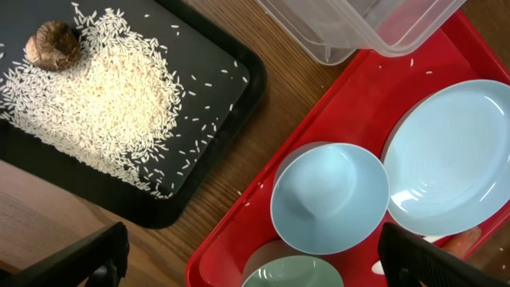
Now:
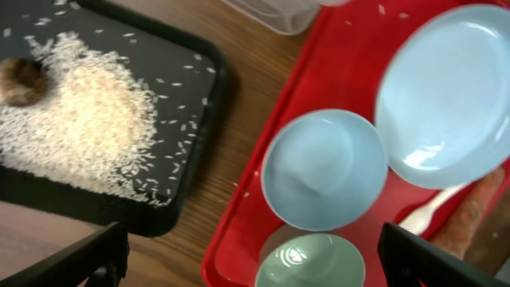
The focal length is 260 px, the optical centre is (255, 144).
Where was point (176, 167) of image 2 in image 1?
[187, 163]
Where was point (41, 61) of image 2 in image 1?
[81, 30]
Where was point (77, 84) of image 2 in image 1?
[111, 61]
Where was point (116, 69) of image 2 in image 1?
[153, 56]
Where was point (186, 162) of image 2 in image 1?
[196, 161]
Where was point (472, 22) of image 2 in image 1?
[485, 93]
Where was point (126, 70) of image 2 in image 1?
[162, 59]
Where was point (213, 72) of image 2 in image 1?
[247, 82]
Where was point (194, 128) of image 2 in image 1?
[214, 131]
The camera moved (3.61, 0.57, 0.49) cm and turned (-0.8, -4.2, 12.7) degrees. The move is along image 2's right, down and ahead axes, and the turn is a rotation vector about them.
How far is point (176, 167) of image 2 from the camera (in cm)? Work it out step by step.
Same point in image 1: (187, 163)
Lens distortion: small
Without the rotation = (187, 163) rotated by (0.8, 4.2, -12.7) degrees = (212, 171)
Parallax in x = 212 - 176 = 36 px
Pixels from centre = 212 - 255 = -43 px
Depth = (focal length * move right - pixels from centre * move ahead) / parallax = (260 * 3.61 - (-43) * 0.49) / 36 = (938.6 - (-21.07)) / 36 = 959.67 / 36 = 26.7 cm
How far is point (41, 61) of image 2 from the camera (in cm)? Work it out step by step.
Same point in image 1: (81, 30)
Lens distortion: small
Without the rotation = (81, 30) rotated by (0.8, 4.2, -12.7) degrees = (87, 69)
Parallax in x = 87 - 41 = 46 px
Pixels from centre = 87 - 255 = -168 px
Depth = (focal length * move right - pixels from centre * move ahead) / parallax = (260 * 3.61 - (-168) * 0.49) / 46 = (938.6 - (-82.32)) / 46 = 1020.92 / 46 = 22.2 cm
